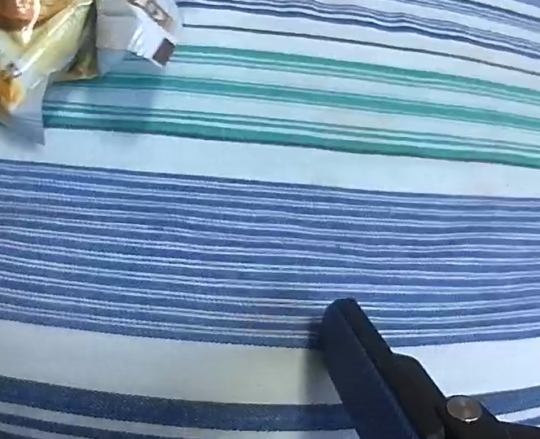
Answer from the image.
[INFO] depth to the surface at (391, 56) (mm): 185
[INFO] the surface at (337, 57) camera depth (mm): 180
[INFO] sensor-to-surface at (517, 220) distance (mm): 156
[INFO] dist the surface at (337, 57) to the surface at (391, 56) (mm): 23
